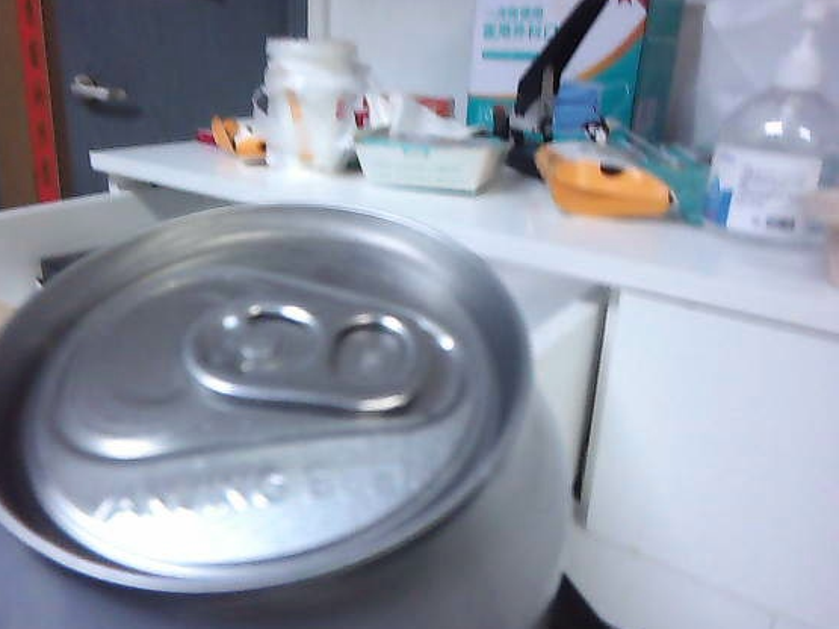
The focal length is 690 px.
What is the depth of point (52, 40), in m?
1.690
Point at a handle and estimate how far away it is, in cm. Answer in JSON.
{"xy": [85, 86], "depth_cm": 157.3}
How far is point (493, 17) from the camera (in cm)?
97.1
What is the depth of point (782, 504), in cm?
42.4
